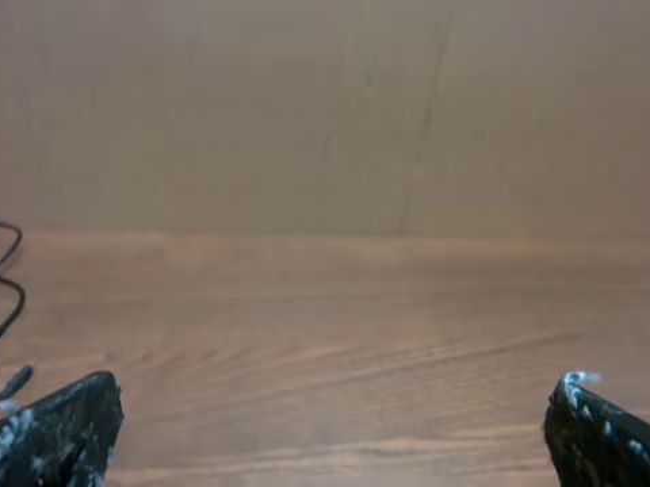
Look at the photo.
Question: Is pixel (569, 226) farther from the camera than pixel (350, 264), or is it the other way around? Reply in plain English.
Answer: Pixel (569, 226) is farther.

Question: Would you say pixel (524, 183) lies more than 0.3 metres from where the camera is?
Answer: yep

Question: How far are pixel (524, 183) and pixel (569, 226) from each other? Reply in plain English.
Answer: About 0.148 metres.

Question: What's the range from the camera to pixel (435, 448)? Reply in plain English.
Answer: About 0.370 metres.

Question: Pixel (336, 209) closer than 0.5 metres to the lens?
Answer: nope

